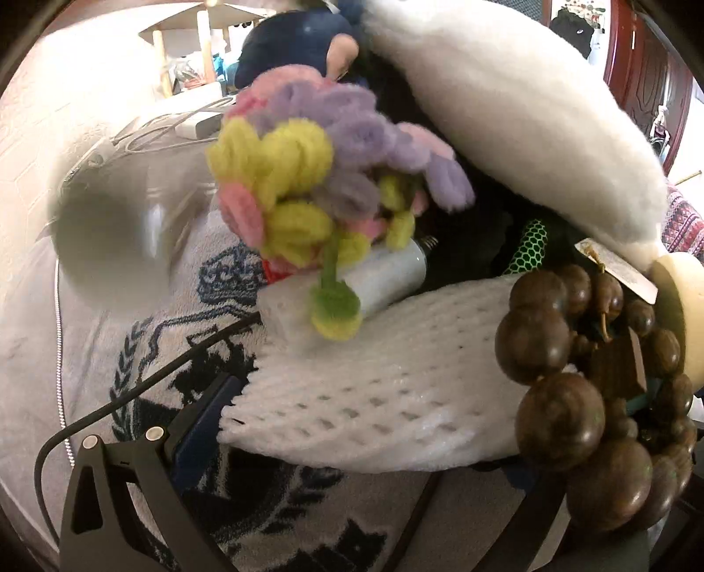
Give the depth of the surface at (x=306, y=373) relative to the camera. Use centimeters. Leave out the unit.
9.2
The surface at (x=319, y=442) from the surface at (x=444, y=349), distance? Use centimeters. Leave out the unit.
5.2
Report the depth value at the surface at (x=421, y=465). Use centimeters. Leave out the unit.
7.0
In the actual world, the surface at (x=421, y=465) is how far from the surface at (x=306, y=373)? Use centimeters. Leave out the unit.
5.0
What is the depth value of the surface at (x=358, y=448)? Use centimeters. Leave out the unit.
7.3
